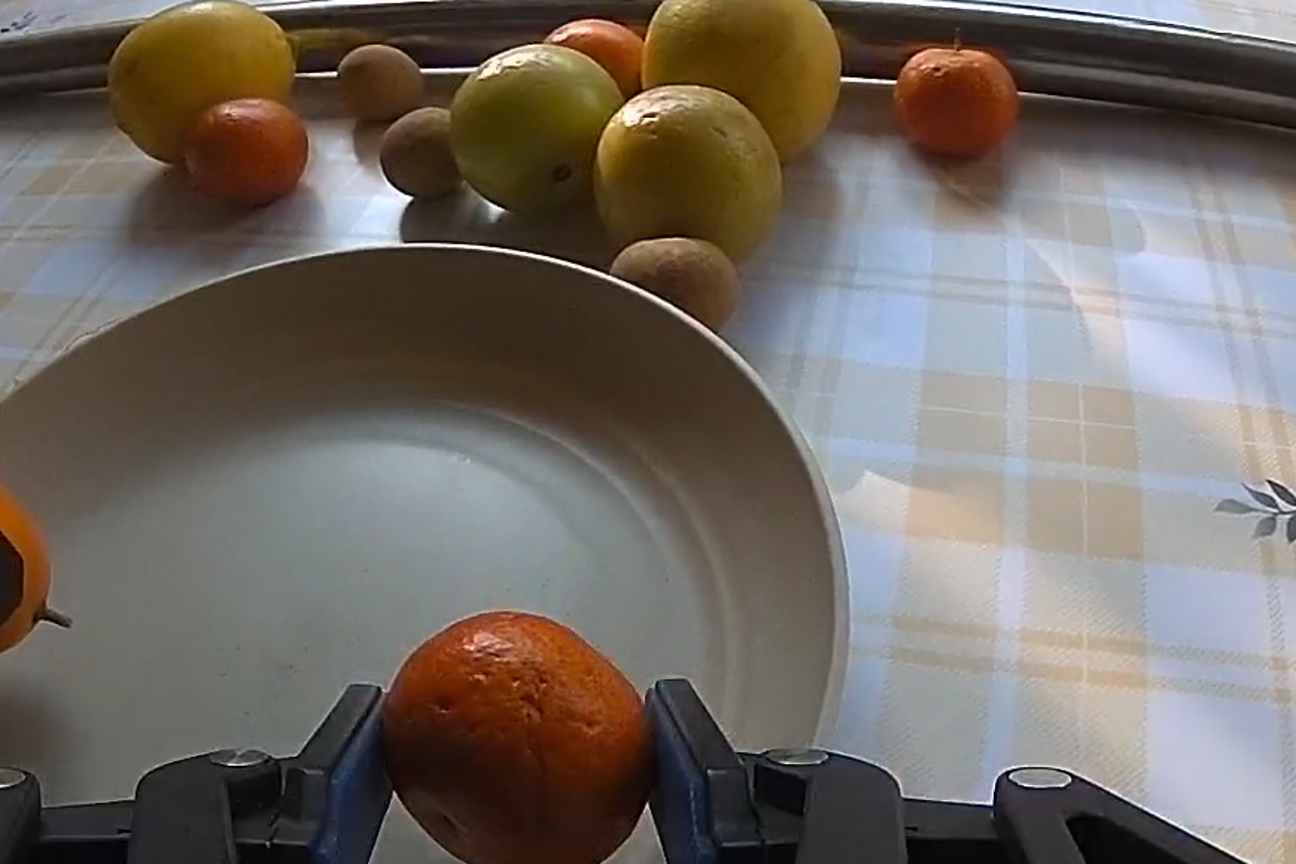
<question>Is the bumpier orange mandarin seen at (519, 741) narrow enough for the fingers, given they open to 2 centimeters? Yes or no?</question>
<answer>no</answer>
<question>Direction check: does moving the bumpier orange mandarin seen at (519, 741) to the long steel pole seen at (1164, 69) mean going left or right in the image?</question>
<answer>right</answer>
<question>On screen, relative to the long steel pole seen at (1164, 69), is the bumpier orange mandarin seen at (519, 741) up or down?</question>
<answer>down</answer>
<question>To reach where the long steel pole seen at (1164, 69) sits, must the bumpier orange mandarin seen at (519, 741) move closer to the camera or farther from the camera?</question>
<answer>farther</answer>
